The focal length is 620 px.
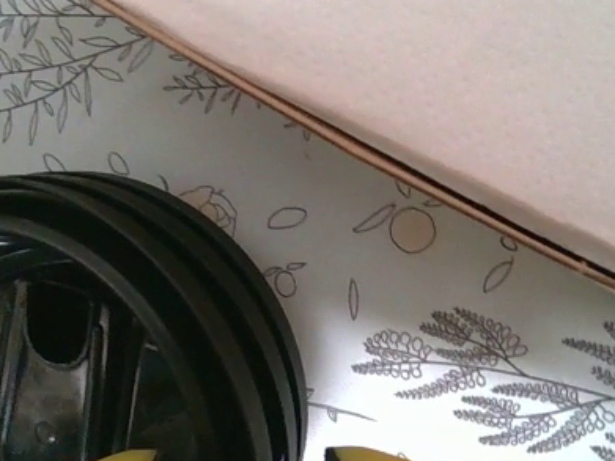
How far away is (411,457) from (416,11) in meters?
0.09

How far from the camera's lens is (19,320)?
0.394ft

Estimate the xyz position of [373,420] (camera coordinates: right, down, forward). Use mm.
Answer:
(14, 40, 132)

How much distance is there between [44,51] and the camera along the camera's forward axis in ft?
0.44

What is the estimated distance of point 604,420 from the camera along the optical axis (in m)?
0.13

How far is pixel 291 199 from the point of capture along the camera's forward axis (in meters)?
0.13

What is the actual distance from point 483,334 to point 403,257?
22 mm

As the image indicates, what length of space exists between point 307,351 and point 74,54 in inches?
3.29

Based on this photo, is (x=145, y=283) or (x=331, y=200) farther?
(x=331, y=200)

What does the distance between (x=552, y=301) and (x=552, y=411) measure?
0.073ft

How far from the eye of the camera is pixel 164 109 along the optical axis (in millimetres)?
132

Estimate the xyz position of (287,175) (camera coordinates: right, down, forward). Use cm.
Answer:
(-0.5, -1.2, 13.0)

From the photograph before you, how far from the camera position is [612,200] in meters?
0.08

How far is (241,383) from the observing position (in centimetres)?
9.9

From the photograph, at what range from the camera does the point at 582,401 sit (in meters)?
0.13

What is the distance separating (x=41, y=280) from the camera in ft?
0.38

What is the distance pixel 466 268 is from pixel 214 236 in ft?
0.17

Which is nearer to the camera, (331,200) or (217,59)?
(217,59)

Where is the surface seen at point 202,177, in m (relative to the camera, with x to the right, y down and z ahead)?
(-0.023, -0.012, 0.132)

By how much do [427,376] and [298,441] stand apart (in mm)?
30

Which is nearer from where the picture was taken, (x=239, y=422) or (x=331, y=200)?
(x=239, y=422)
